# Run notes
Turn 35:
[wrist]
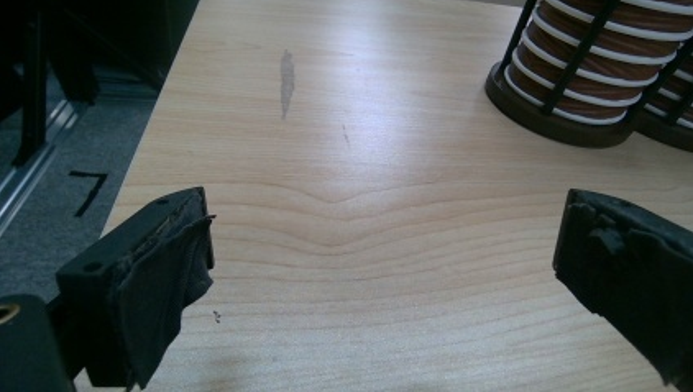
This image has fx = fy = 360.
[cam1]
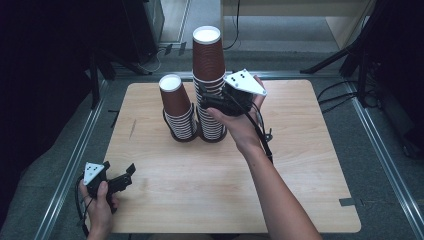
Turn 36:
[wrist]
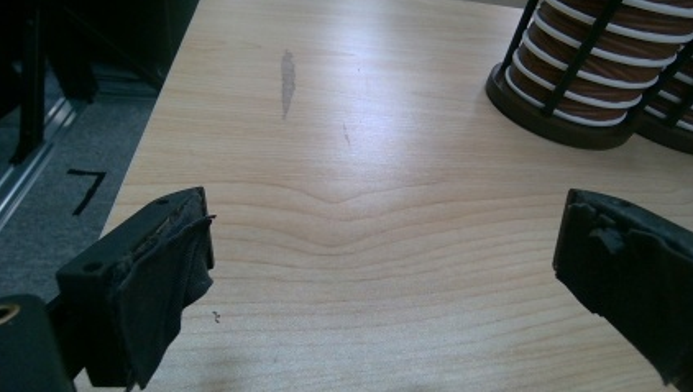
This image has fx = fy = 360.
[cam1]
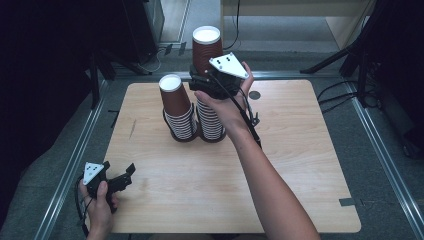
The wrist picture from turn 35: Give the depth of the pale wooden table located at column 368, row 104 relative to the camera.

The pale wooden table located at column 368, row 104 has a depth from the camera of 236 mm.

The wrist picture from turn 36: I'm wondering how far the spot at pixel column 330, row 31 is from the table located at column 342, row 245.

The vector from the table located at column 342, row 245 to the spot at pixel column 330, row 31 has a length of 230 mm.

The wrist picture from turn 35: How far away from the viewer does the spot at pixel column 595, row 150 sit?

The spot at pixel column 595, row 150 has a depth from the camera of 238 mm.

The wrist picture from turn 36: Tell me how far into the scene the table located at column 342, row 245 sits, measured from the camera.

Seen from the camera, the table located at column 342, row 245 lies at a depth of 152 mm.

